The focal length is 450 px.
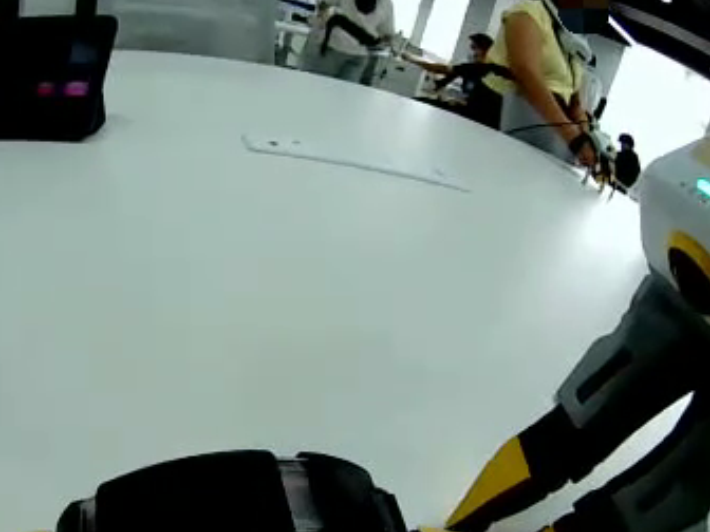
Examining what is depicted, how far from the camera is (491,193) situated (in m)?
0.659

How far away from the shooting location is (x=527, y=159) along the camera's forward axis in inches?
45.15

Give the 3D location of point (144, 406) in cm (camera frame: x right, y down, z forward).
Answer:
(-9.0, 6.0, 17.1)

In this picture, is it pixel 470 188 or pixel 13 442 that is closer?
pixel 13 442

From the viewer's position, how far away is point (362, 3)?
2.450 metres

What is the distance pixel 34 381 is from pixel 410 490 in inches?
7.13

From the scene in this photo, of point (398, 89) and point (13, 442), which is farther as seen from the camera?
point (398, 89)

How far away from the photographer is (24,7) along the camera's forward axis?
10.985 feet

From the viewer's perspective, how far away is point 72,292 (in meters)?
0.209

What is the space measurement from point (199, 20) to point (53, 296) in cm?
104.5

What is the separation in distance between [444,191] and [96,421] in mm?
501

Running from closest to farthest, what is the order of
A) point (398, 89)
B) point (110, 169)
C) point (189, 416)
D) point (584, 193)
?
1. point (189, 416)
2. point (110, 169)
3. point (584, 193)
4. point (398, 89)

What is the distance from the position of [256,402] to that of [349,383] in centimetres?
5.4

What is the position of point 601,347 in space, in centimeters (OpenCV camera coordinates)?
(10.1, 2.7, 15.8)

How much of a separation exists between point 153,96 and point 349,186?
12.89 inches

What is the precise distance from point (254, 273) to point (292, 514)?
21.9 cm

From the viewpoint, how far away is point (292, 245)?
32.3cm

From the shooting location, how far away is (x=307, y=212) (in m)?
0.377

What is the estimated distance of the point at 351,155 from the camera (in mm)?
559

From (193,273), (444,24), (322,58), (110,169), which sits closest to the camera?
(193,273)

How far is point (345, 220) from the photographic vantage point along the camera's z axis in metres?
0.389

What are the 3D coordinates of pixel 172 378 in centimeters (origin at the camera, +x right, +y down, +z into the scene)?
(-8.4, 5.2, 18.9)

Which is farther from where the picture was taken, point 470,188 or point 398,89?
point 398,89
